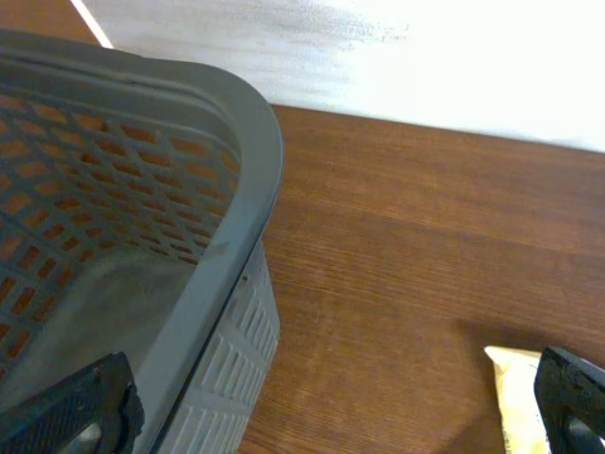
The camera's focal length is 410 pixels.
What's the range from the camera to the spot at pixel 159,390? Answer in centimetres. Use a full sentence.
The distance from the camera to the spot at pixel 159,390 is 13.8 centimetres.

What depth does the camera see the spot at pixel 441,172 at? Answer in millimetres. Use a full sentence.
The spot at pixel 441,172 has a depth from the camera of 500 millimetres.

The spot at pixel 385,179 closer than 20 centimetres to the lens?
Nope

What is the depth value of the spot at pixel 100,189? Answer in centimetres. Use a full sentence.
The spot at pixel 100,189 has a depth from the camera of 35.7 centimetres.

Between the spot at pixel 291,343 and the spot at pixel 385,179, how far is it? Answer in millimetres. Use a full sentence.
The Euclidean distance from the spot at pixel 385,179 to the spot at pixel 291,343 measures 228 millimetres.

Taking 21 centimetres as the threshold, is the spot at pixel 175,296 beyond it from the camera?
Yep

